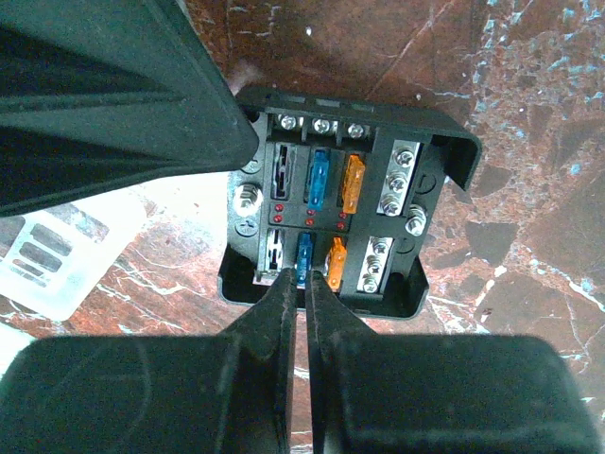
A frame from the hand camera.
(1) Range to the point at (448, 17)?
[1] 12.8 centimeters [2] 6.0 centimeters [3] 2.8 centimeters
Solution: [1]
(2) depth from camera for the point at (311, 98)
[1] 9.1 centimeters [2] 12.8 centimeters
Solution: [2]
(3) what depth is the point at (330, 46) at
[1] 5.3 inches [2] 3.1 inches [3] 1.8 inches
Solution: [1]
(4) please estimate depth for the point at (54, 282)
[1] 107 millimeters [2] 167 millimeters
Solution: [2]
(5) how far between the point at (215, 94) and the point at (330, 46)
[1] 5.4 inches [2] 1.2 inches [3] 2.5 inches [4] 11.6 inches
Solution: [3]
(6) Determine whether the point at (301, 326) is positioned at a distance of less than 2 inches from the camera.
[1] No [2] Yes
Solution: [1]
